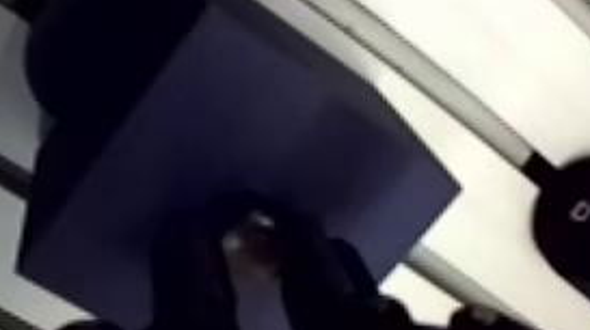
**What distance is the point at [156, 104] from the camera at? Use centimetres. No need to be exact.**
17

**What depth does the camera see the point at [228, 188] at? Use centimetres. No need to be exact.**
18

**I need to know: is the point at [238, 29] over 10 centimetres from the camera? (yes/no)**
yes

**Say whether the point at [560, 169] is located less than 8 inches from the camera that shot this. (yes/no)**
no

